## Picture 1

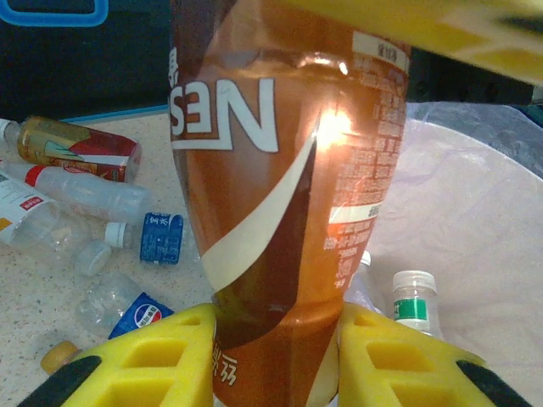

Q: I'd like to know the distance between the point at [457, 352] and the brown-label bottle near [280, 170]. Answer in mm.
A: Approx. 50mm
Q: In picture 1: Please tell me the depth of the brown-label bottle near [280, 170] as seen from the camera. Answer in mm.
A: Approx. 60mm
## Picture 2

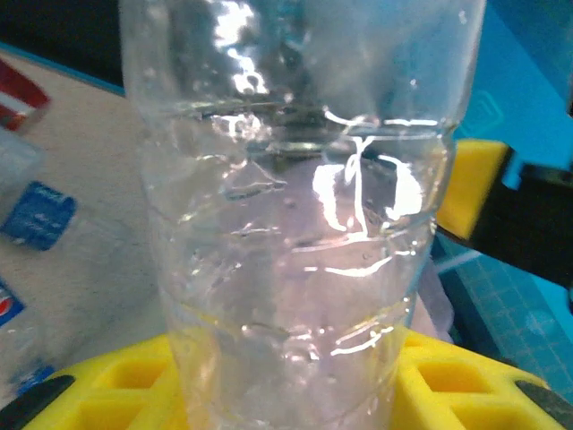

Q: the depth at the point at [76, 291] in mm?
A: Approx. 386mm
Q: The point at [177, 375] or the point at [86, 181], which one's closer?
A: The point at [177, 375]
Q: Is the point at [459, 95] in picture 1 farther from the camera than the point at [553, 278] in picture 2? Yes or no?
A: No
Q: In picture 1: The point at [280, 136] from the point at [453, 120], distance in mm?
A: Approx. 256mm
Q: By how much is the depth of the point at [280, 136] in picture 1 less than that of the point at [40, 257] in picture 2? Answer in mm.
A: 316mm
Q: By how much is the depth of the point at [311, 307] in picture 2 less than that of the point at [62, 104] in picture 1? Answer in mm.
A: 464mm
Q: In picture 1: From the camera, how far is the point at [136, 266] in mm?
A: Approx. 421mm
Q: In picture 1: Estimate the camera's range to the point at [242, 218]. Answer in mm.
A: Approx. 64mm
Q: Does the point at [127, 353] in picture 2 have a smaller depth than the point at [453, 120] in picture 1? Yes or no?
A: Yes
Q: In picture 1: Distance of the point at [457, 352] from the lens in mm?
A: Approx. 65mm
